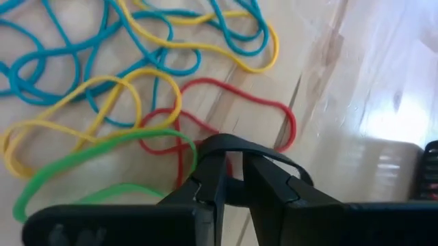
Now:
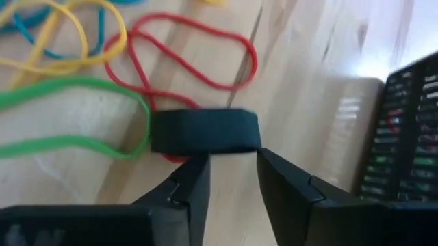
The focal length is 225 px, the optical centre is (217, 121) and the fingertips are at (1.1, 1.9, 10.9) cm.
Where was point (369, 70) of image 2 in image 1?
[405, 136]
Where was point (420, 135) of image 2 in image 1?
out of view
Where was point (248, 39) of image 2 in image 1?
[288, 107]
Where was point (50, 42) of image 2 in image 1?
[110, 110]
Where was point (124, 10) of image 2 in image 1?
[177, 79]
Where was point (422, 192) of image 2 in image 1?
out of view
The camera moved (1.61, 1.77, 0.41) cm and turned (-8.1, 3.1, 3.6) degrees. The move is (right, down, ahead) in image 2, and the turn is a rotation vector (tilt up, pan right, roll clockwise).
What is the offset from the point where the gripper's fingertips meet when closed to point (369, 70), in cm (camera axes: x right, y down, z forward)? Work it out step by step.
Match in image 1: (405, 136)
Lens distortion: small
With the camera's turn undone = (405, 136) rotated by (8.1, -3.1, -3.6) degrees = (385, 93)
Shift in y = 93 - 70 = 23 px
Pixels from centre = 93 - 121 = -28 px
Depth = (focal length * move down - pixels from centre * move ahead) / shift = (225 * 1.77 - (-28) * 0.41) / 23 = (398.25 - (-11.48)) / 23 = 409.73 / 23 = 17.8 cm
Right of the camera ≈ 12.2 cm
Down from the camera ≈ -4.1 cm
Offset = (right, down, depth) - fingertips = (12.2, -4.1, 17.8) - (1.1, 1.9, 10.9) = (11.1, -6.0, 6.9) cm
Would closing now pinch that exact spot? no
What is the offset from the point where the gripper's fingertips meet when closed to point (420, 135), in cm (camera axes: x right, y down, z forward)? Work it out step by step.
Match in image 1: out of view, so can't triangulate
Depth ≈ 12.7 cm
Right of the camera = (x - centre x) * depth / focal length = (420 - 217) * 12.7 / 225 = 11.5 cm
Down from the camera = (y - centre y) * depth / focal length = (135 - 121) * 12.7 / 225 = 0.8 cm
Offset = (right, down, depth) - fingertips = (11.5, 0.8, 12.7) - (1.1, 1.9, 10.9) = (10.4, -1.1, 1.8) cm
Would closing now pinch that exact spot? no
